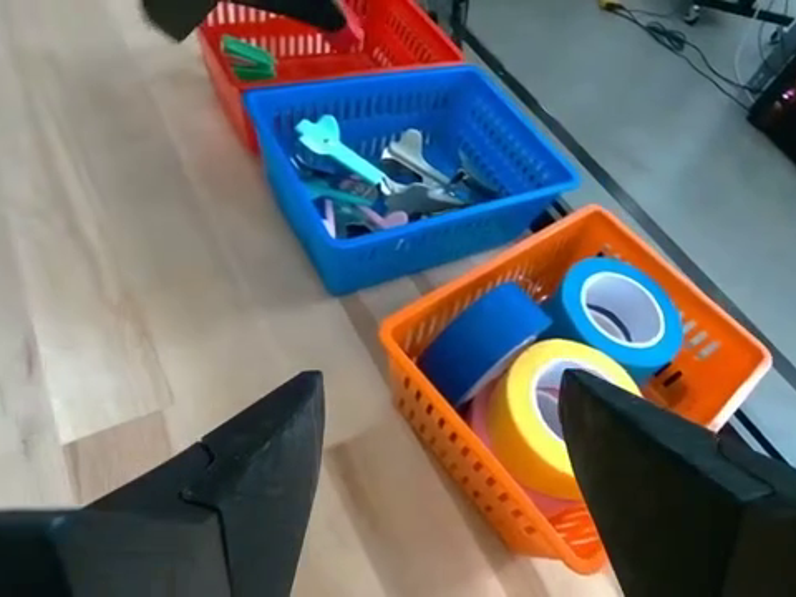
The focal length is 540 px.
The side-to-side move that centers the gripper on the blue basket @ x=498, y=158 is 5 centimetres to the right.
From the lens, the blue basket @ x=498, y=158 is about 34 centimetres away.
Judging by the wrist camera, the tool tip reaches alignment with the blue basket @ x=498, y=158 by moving up.
